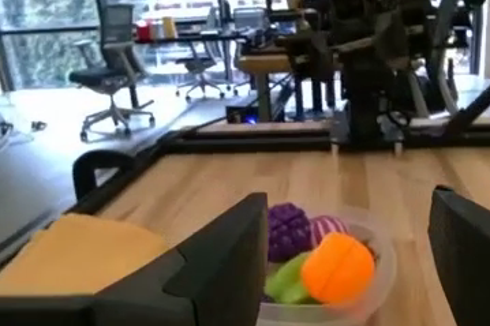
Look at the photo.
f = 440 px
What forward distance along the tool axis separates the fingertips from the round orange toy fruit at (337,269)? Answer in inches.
6.5
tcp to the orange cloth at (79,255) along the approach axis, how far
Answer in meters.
0.261
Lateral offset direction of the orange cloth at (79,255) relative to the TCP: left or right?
left
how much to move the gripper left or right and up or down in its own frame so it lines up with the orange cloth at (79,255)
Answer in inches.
9.0 left; 7.9 down
